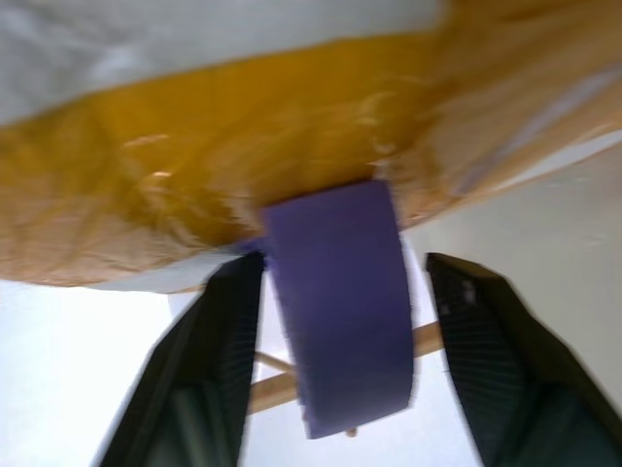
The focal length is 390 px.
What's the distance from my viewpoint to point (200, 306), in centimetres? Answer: 7.8 centimetres.
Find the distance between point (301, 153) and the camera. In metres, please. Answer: Maybe 0.069 metres.
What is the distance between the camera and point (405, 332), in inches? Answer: Maybe 3.3 inches.
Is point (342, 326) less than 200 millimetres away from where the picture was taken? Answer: Yes
